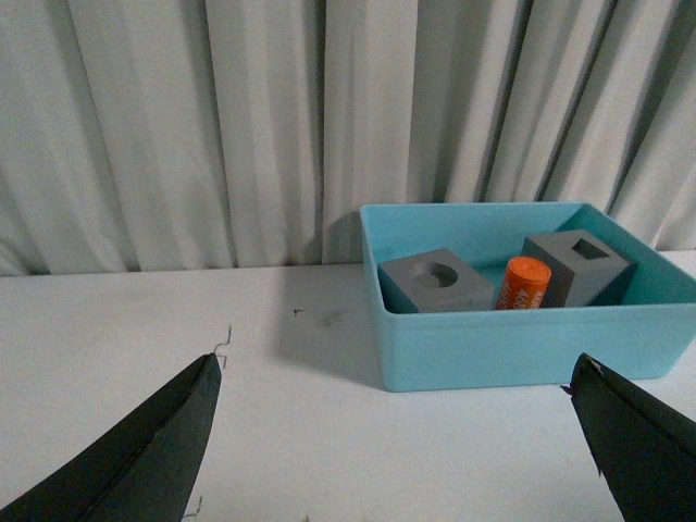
Input: the depth at the surface at (458, 456)?
1) 118 millimetres
2) 663 millimetres
3) 373 millimetres
4) 210 millimetres
Output: 3
Input: camera to the surface at (412, 186) distance pls
1) 974 millimetres
2) 585 millimetres
Output: 2
Input: Tell me the distance from the camera to the surface at (236, 315).
1) 275 millimetres
2) 536 millimetres
Output: 2
Input: distance the surface at (458, 456) and the surface at (236, 315)
1) 302 millimetres
2) 512 millimetres
3) 178 millimetres
4) 869 millimetres
Output: 1
Input: depth from camera for the surface at (647, 399)
1) 57 millimetres
2) 82 millimetres
Output: 2
Input: Estimate the distance between the camera and the surface at (352, 314).
1) 540 millimetres
2) 842 millimetres
Output: 1
